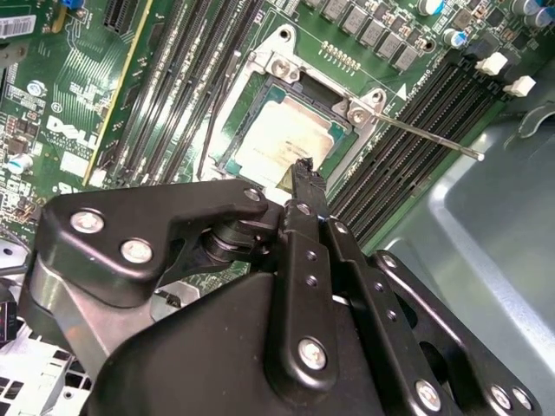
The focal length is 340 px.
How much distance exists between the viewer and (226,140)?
0.183 m

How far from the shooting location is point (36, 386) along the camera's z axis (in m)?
0.218

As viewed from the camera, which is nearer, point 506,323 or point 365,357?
point 365,357

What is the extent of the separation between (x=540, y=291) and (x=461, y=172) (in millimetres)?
84

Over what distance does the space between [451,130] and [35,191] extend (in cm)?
23.7

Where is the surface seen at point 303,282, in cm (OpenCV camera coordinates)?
(0.7, 1.8, 8.1)

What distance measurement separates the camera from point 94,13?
0.497 ft

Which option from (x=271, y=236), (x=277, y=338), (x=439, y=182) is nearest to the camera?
(x=277, y=338)

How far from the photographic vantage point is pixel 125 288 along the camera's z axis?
0.064 m

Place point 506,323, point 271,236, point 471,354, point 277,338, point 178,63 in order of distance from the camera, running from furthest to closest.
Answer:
1. point 178,63
2. point 506,323
3. point 271,236
4. point 471,354
5. point 277,338

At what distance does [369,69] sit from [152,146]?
119 millimetres

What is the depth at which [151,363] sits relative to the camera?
5.4 centimetres

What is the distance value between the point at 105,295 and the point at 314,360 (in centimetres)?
4.1

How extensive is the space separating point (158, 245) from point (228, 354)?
2.7 centimetres

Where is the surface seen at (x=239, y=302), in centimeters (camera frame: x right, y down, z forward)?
(-0.8, 2.1, 7.5)

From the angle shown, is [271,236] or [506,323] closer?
[271,236]

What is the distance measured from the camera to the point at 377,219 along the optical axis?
0.215 meters

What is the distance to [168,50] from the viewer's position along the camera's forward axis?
0.159 m

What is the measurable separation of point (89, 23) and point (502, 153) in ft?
0.694

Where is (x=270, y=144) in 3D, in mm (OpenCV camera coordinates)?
(-3, -32, 180)

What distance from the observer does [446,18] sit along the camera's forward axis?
0.157m

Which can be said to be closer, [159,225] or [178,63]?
[159,225]

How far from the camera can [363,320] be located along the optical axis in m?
0.086
